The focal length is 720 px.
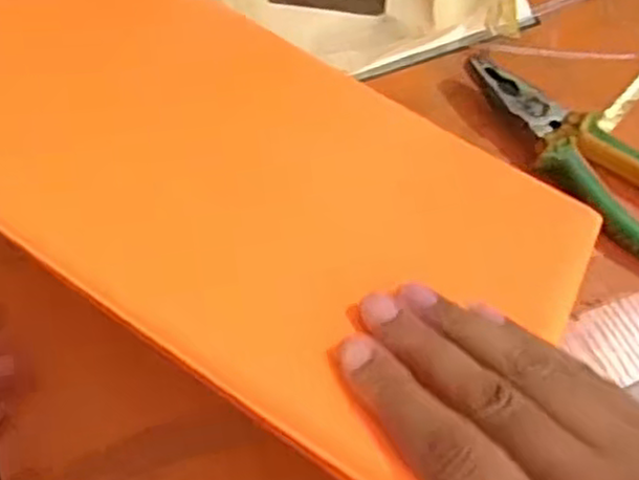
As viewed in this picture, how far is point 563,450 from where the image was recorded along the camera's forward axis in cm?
24.1

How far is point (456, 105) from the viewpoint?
1.495 ft

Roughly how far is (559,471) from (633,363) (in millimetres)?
184

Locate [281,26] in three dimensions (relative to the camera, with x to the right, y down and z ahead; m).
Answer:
(-0.025, -0.140, 0.464)

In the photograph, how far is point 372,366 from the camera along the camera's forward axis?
253 mm

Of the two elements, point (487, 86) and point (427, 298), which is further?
point (487, 86)

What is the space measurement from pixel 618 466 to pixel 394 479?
68mm

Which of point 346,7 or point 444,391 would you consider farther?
point 346,7

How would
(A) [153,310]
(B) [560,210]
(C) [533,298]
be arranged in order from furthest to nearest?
(B) [560,210]
(C) [533,298]
(A) [153,310]

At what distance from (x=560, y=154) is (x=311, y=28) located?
173mm

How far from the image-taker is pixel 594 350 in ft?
1.298

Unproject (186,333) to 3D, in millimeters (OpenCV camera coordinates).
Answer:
(-50, 35, 266)

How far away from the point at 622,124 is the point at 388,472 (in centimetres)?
31.6

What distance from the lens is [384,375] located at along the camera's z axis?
0.250m

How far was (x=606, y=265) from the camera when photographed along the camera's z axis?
0.405 m

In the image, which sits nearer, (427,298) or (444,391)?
(444,391)

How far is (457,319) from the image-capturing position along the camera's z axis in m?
0.282

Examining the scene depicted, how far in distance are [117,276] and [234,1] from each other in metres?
0.260

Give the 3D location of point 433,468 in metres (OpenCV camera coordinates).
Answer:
(0.034, 0.071, 0.233)

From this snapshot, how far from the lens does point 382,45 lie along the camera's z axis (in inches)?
18.33

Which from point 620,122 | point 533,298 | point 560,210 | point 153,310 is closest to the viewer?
point 153,310

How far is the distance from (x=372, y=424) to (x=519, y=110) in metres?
0.256

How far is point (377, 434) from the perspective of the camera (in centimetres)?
24.2
